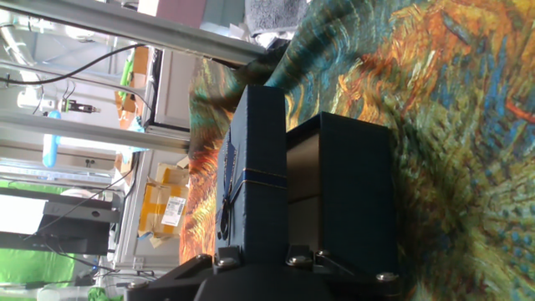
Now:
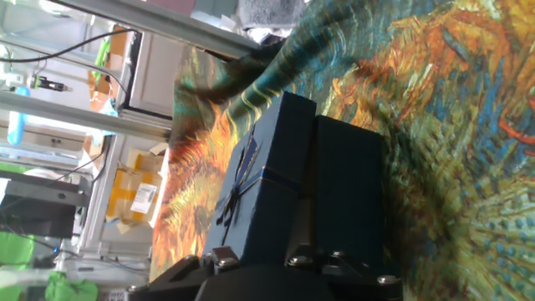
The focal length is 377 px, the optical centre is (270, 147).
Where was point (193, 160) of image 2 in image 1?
[213, 170]
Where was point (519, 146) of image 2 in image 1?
[528, 127]
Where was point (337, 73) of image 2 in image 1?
[342, 69]
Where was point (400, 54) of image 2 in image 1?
[403, 44]
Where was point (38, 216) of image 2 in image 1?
[74, 235]
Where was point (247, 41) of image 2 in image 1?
[254, 47]
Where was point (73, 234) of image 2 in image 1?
[108, 250]
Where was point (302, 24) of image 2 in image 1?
[304, 24]
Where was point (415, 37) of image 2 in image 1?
[416, 25]
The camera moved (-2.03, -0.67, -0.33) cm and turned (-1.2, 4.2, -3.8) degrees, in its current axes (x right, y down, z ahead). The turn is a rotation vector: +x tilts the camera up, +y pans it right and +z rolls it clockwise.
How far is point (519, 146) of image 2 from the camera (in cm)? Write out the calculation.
In image 1: (528, 127)
Lens distortion: small
Corrected for the turn = (528, 127) rotated by (1.2, -4.2, 3.8) degrees = (490, 136)
Parallax in x = 490 - 519 = -29 px
Pixels from centre = 490 - 270 = 220 px
Depth = (focal length * move right - pixels from centre * move ahead) / parallax = (377 * (-2.03) - 220 * (-0.33)) / (-29) = (-765.31 - (-72.6)) / (-29) = -692.71 / (-29) = 23.9 cm
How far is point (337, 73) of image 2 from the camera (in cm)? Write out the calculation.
In image 1: (342, 69)
Lens distortion: small
Corrected for the turn = (342, 69) rotated by (1.2, -4.2, 3.8) degrees = (319, 66)
Parallax in x = 319 - 337 = -18 px
Pixels from centre = 319 - 270 = 49 px
Depth = (focal length * move right - pixels from centre * move ahead) / parallax = (377 * (-2.03) - 49 * (-0.33)) / (-18) = (-765.31 - (-16.17)) / (-18) = -749.14 / (-18) = 41.6 cm
